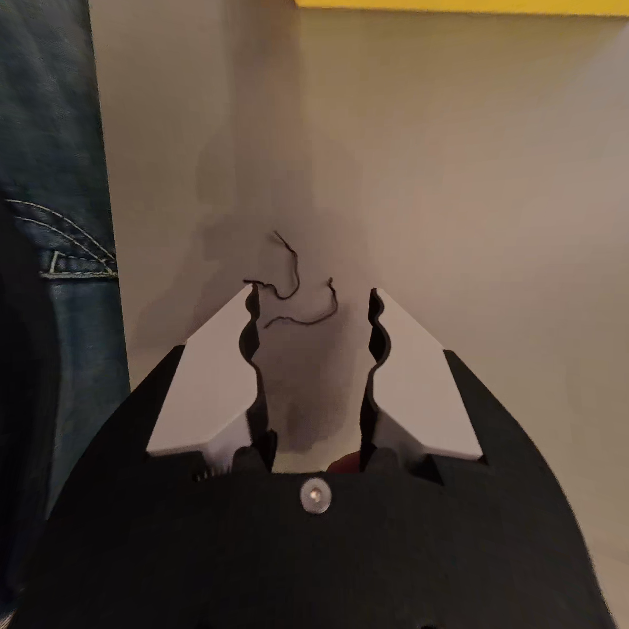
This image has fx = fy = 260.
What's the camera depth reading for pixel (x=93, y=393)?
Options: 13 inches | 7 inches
7 inches
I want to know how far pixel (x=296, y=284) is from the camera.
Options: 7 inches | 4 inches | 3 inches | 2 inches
7 inches
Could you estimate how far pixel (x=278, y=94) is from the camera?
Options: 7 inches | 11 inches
7 inches
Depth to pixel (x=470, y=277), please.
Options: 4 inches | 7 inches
7 inches
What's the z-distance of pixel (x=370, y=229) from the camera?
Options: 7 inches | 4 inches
7 inches
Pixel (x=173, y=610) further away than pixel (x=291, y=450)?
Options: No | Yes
No
